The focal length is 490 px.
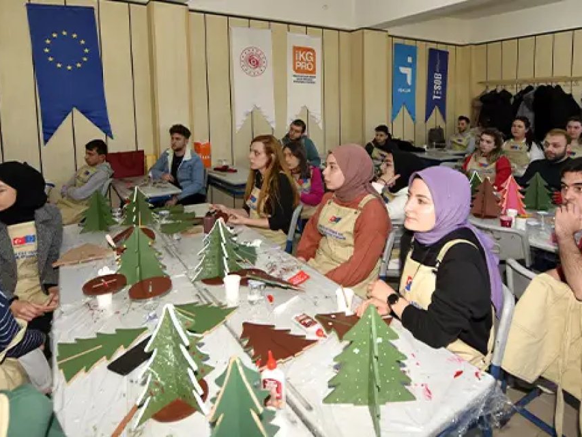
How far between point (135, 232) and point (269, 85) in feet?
18.2

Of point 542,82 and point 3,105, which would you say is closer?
point 3,105

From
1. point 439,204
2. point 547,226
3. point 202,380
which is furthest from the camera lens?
point 547,226

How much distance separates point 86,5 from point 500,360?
6275 mm

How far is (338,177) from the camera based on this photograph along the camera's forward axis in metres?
2.77

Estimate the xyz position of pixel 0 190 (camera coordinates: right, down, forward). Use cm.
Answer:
(-153, -15, 269)

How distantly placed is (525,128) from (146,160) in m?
5.10

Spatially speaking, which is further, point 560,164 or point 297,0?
point 297,0

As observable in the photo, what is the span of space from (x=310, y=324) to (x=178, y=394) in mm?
612

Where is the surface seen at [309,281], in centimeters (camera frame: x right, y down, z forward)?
(9, 30, 237)

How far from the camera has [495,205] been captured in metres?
3.70

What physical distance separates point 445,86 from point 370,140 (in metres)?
2.59

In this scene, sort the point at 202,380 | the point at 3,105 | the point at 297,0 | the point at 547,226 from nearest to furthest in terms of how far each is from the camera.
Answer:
the point at 202,380, the point at 547,226, the point at 3,105, the point at 297,0

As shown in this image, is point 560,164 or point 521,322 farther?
point 560,164

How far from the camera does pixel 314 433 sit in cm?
130

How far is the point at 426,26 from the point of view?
30.0 feet

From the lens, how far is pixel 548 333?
6.06 ft

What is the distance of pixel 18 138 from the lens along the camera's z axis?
5.99m

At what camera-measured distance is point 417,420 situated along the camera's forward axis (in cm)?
132

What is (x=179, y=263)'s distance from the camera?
2.74m

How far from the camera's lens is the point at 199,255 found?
2.71 m

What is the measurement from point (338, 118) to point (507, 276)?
643 cm

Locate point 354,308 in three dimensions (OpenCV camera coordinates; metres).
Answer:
(0.26, 0.37, 2.04)
